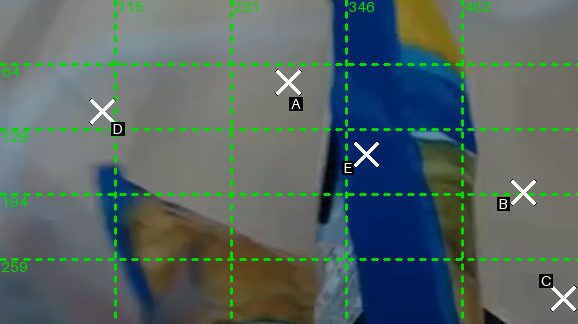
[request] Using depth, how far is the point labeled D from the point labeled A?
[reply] 12.8 centimetres
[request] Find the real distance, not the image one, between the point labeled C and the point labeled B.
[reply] 6.0 centimetres
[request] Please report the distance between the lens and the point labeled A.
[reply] 35.7 centimetres
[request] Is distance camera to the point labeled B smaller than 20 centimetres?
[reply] No
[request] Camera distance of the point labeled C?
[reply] 24.2 centimetres
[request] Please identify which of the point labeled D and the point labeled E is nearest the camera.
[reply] The point labeled E
